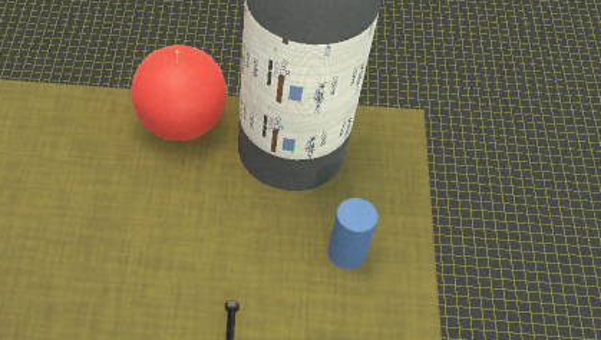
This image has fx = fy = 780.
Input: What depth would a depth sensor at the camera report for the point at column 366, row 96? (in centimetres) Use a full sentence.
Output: The camera is separated from the point at column 366, row 96 by 189.7 cm.
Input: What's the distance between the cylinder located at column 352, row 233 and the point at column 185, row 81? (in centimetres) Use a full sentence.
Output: distance from the cylinder located at column 352, row 233 to the point at column 185, row 81 is roughly 17.1 cm
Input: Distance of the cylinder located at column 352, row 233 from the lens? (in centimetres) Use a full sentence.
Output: The depth of the cylinder located at column 352, row 233 is 54.0 cm.
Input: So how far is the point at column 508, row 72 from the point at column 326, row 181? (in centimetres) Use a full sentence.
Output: The point at column 508, row 72 and the point at column 326, row 181 are 146.7 cm apart.
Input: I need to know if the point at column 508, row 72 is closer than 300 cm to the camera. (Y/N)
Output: Y
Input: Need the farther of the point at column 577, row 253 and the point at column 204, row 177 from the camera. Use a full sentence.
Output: In this photo, of the point at column 577, row 253 and the point at column 204, row 177, the more distant one is the point at column 577, row 253.
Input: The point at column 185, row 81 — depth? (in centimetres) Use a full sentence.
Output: By my estimate, the point at column 185, row 81 is 58.7 cm from the camera.
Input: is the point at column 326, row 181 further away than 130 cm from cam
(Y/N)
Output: N
